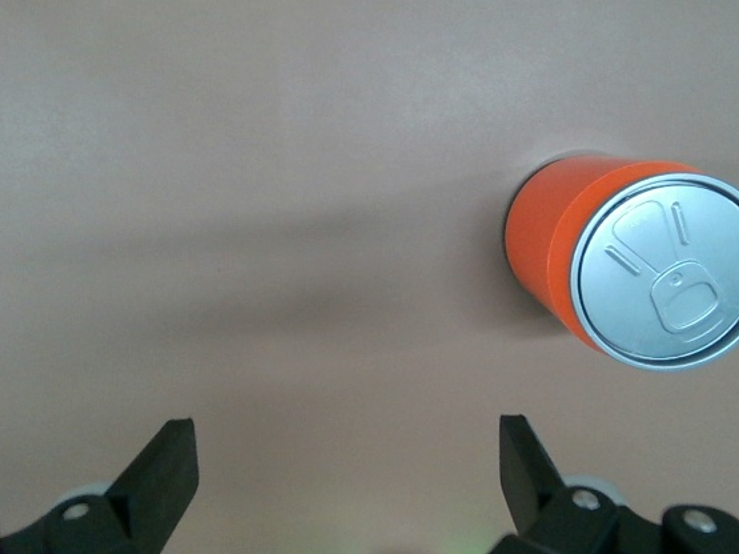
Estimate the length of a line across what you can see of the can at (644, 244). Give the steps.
Physical size ~ 16.1 cm
Edges: (596, 348), (681, 164)
Size in pixels = sqrt((681 - 596)**2 + (348 - 164)**2) = 203 px
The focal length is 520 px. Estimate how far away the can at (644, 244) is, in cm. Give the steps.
Depth = focal length * physical size / size in pixels = 520 * 16.1 / 203 = 41.2 cm
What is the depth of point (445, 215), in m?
0.613
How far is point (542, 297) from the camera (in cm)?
50.7
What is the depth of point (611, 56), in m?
0.577
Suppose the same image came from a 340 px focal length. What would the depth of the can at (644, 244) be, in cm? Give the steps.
Depth = focal length * physical size / size in pixels = 340 * 16.1 / 203 = 27.0 cm
